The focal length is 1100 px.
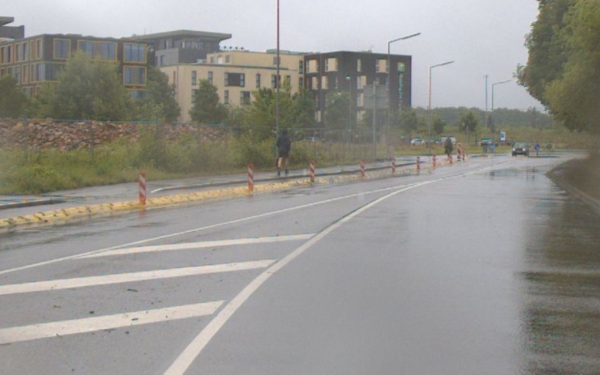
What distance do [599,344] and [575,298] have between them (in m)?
2.47

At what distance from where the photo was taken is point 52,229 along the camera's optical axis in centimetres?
1906

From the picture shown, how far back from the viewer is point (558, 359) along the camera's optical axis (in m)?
7.89

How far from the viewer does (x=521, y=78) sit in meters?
50.6

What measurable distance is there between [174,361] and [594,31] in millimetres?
33279

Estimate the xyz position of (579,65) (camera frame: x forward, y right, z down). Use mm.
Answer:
(37260, 9604, -4001)

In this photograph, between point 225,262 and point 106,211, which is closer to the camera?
point 225,262

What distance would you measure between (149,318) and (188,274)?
294 cm

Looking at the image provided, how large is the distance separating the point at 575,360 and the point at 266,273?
5.02m

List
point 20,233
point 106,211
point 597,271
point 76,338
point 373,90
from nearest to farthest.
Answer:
point 76,338 → point 597,271 → point 20,233 → point 106,211 → point 373,90

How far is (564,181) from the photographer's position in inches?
1600

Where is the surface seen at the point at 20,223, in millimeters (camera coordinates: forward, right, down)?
(19300, -4810, 594)

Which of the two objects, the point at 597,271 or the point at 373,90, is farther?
the point at 373,90

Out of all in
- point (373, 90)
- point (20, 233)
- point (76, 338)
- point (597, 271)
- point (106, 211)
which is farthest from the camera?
point (373, 90)

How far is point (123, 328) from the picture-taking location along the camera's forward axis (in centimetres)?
885

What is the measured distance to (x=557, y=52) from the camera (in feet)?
149

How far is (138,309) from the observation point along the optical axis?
991 cm

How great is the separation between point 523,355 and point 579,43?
1275 inches

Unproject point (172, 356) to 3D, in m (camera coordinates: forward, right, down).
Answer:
(7.70, -0.87, 1.10)

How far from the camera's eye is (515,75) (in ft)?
166

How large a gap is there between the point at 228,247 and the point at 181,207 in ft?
33.5

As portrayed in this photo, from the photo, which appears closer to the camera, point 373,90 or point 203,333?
point 203,333

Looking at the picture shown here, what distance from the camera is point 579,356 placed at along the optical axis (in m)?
8.13
